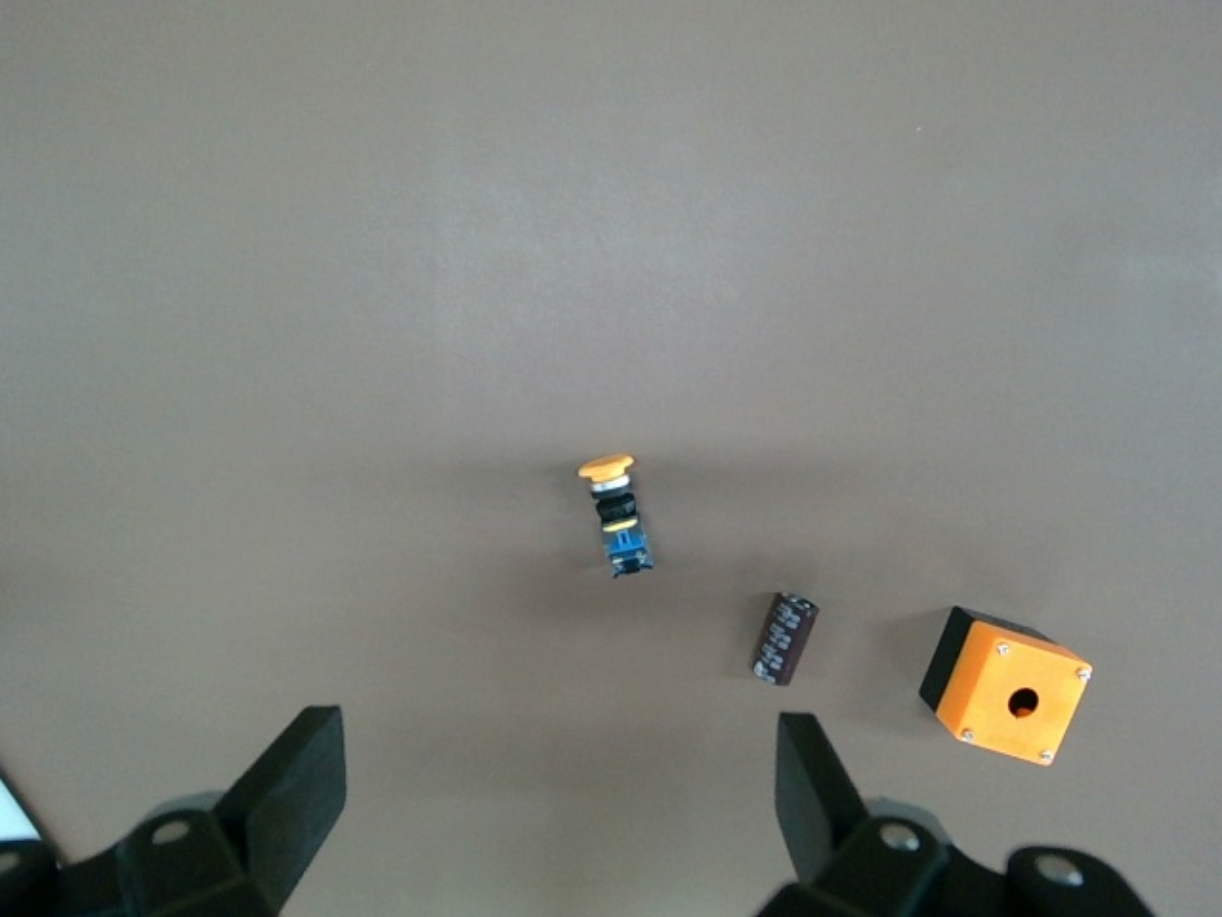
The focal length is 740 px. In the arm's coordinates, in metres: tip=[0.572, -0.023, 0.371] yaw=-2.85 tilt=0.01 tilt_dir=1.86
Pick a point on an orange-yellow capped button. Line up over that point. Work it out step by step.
Orange-yellow capped button: at (615, 514)
Going straight down, the gripper lands at: (595, 486)
Error right in the picture ≈ 0.014 m
Error up in the picture ≈ -0.020 m
Picture right, in the arm's axes = (cos(yaw), sin(yaw)) = (cos(-2.85), sin(-2.85)) = (-0.958, -0.287)
Picture up, in the arm's axes = (-sin(yaw), cos(yaw)) = (0.287, -0.958)
Move = error right * picture right + error up * picture up = 0.014 * (-0.958, -0.287) + (-0.020) * (0.287, -0.958) = (-0.019, 0.015) m
Target = tip + move = (0.572, -0.023) + (-0.019, 0.015) = (0.553, -0.008) m
Length of the move = sqrt((-0.019)^2 + 0.015^2) = 0.024 m
Already lined up (within 0.02 m)? 0.024 >= 0.02, so no
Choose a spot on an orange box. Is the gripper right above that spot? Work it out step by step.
Orange box: at (1005, 684)
Going straight down, the gripper lands at: (595, 486)
Error right in the picture ≈ 0.274 m
Error up in the picture ≈ -0.133 m
Picture right, in the arm's axes = (cos(yaw), sin(yaw)) = (cos(-2.85), sin(-2.85)) = (-0.958, -0.287)
Picture up, in the arm's axes = (-sin(yaw), cos(yaw)) = (0.287, -0.958)
Move = error right * picture right + error up * picture up = 0.274 * (-0.958, -0.287) + (-0.133) * (0.287, -0.958) = (-0.301, 0.049) m
Target = tip + move = (0.572, -0.023) + (-0.301, 0.049) = (0.271, 0.026) m
Length of the move = sqrt((-0.301)^2 + 0.049^2) = 0.305 m
Lined up (within 0.02 m)? 0.305 >= 0.02, so no
